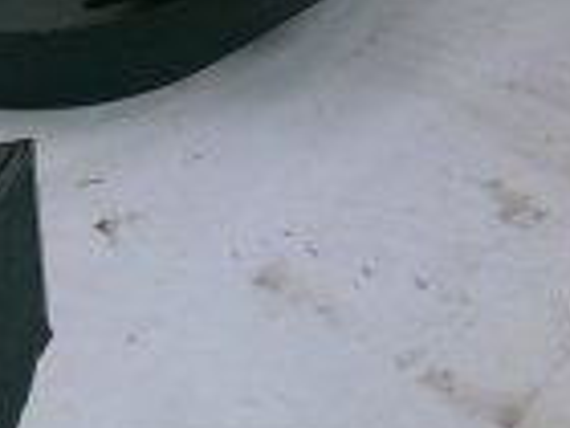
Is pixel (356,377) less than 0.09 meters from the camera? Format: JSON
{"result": false}

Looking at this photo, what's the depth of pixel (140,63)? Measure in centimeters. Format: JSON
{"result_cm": 29}

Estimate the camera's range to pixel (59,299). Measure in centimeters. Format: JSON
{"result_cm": 23}

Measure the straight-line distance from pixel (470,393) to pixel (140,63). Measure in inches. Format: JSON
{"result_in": 6}

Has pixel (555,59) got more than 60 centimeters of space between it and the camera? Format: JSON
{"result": false}

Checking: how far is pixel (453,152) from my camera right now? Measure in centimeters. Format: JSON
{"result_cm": 28}

